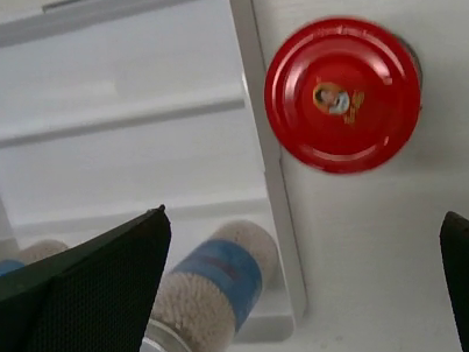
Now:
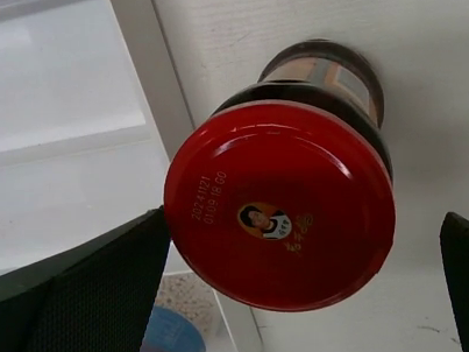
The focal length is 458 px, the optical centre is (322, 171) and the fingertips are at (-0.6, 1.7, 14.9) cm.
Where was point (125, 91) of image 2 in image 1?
[227, 69]
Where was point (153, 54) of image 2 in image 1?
[250, 37]
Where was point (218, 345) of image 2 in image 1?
[269, 298]
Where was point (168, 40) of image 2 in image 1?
[260, 31]
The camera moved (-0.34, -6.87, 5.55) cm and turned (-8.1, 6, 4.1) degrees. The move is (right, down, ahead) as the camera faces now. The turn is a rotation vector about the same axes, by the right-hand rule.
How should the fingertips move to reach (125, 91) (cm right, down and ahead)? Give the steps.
In image 1: (227, 69)
Lens distortion: small
Corrected for the turn = (227, 69) rotated by (8.1, -6, -4.1) degrees = (160, 4)
Shift in y = 4 - 91 = -87 px
Pixels from centre = 4 - 171 = -167 px
Depth = (focal length * move down - pixels from centre * move ahead) / shift = (458 * (-6.87) - (-167) * 5.55) / (-87) = (-3146.46 - (-926.85)) / (-87) = -2219.61 / (-87) = 25.5 cm
Right of the camera = (x - centre x) * depth / focal length = (125 - 322) * 25.5 / 458 = -11.0 cm
Down from the camera = (y - centre y) * depth / focal length = (91 - 171) * 25.5 / 458 = -4.5 cm
From the fingertips = (right, down, depth) - fingertips = (-11.0, -4.5, 25.5) - (-0.6, 1.7, 14.9) = (-10.4, -6.2, 10.6) cm
Between the fingers? no
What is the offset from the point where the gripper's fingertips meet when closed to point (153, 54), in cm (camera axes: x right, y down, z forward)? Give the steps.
In image 1: (250, 37)
Lens distortion: small
Corrected for the turn = (250, 37) rotated by (8.1, -6, -4.1) degrees = (182, -33)
Shift in y = -33 - 54 = -87 px
Pixels from centre = -33 - 171 = -204 px
Depth = (focal length * move down - pixels from centre * move ahead) / shift = (458 * (-6.87) - (-204) * 5.55) / (-87) = (-3146.46 - (-1132.2)) / (-87) = -2014.26 / (-87) = 23.2 cm
Right of the camera ≈ -8.7 cm
Down from the camera ≈ -6.0 cm
From the fingertips = (right, down, depth) - fingertips = (-8.7, -6.0, 23.2) - (-0.6, 1.7, 14.9) = (-8.1, -7.7, 8.3) cm
Between the fingers? no
